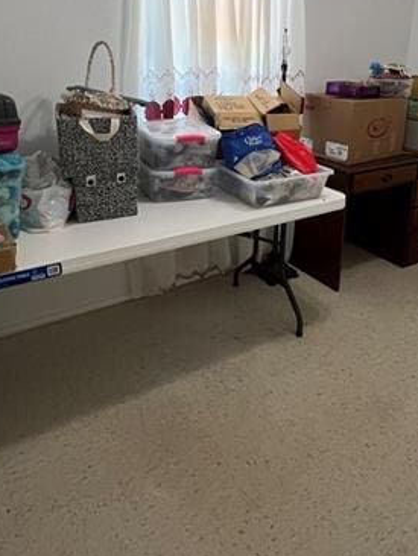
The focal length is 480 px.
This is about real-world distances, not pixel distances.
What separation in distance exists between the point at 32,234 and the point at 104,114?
1.72 ft

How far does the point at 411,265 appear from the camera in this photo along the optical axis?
10.5ft

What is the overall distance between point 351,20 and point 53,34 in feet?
6.45

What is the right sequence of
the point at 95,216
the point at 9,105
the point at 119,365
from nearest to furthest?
the point at 9,105 → the point at 95,216 → the point at 119,365

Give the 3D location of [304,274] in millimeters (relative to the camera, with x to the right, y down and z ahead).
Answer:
(623, -54, 3100)

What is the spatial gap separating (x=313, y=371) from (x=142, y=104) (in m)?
1.46

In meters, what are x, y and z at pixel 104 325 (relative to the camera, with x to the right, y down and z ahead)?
(-0.53, 0.21, 2.62)

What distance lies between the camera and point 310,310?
2.73 m

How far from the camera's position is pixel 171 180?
2128 mm

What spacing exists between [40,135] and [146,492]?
1.56m

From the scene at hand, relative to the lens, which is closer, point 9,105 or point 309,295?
point 9,105

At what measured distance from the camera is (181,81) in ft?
7.88

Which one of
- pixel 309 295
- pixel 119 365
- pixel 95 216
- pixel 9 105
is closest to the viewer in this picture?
pixel 9 105

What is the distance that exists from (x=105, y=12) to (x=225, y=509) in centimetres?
211

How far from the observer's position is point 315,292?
2.90m

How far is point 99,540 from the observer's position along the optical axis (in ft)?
5.49

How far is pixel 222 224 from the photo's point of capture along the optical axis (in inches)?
75.4

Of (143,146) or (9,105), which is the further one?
(143,146)

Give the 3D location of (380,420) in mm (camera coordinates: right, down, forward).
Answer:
(700, 541, 2048)

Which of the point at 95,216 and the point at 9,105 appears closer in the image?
the point at 9,105

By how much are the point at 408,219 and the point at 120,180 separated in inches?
79.0

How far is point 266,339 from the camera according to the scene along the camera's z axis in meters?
2.51

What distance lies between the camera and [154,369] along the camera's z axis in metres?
2.33
